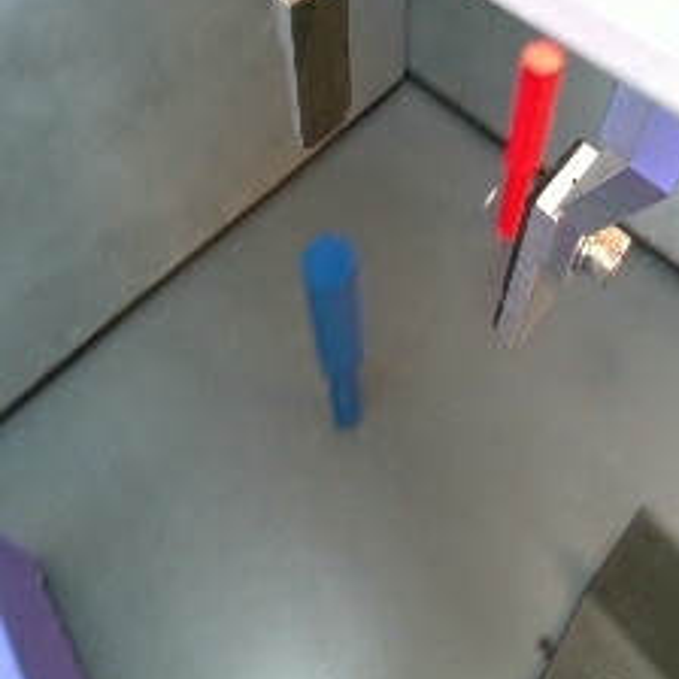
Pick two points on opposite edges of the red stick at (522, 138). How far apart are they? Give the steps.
Physical span ~ 1.9 cm
Edge pixels: (510, 136), (543, 142)
Span in the image = sqrt((543 - 510)**2 + (142 - 136)**2) = 34 px
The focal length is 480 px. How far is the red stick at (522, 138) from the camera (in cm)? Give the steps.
Depth = focal length * physical span / span in the image = 480 * 1.9 / 34 = 26.8 cm
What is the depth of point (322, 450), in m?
0.262
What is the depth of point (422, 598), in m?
0.227
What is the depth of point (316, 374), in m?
0.284
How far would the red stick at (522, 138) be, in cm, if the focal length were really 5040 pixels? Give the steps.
Depth = focal length * physical span / span in the image = 5040 * 1.9 / 34 = 281.6 cm
